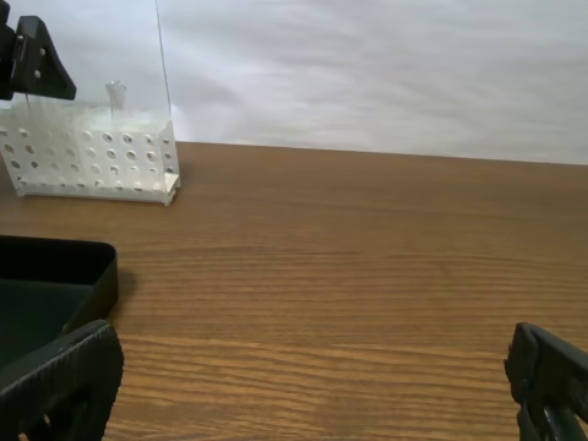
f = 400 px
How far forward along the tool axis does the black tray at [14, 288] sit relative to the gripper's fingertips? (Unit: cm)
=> 19.3 cm.
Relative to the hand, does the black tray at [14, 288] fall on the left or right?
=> Left.
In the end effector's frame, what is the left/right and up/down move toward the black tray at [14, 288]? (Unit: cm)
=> Left 25.8 cm / down 13.4 cm.
